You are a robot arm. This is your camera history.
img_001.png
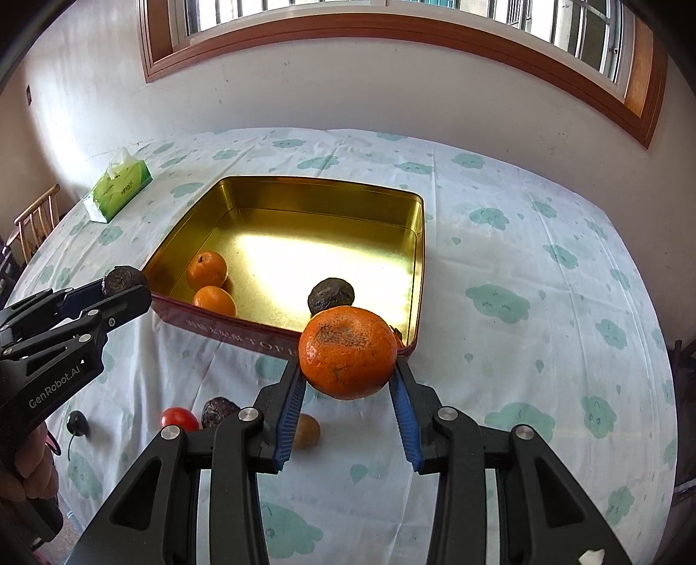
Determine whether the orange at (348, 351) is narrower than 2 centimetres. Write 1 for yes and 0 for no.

0

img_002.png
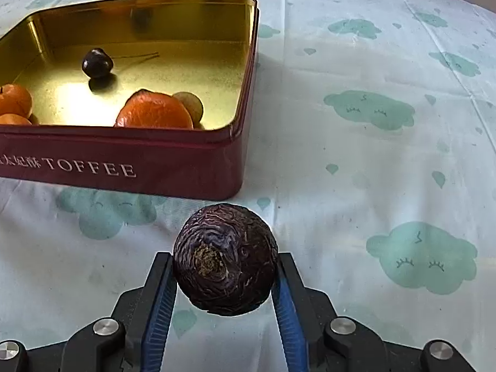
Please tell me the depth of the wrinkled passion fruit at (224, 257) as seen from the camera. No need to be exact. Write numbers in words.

Ten centimetres.

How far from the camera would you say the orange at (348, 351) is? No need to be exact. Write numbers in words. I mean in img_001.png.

Ten centimetres.

